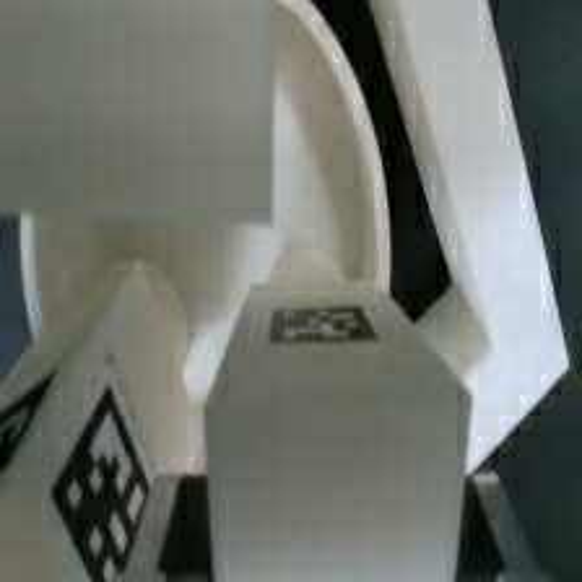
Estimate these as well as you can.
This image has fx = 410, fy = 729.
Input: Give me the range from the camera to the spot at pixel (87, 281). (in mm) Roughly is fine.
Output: 129
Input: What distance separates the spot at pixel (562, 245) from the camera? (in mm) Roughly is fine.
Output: 154
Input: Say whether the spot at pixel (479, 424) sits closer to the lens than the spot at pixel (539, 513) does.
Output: yes
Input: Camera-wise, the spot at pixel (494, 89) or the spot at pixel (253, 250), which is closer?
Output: spot at pixel (494, 89)
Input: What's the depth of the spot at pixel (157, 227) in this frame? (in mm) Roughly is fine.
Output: 132
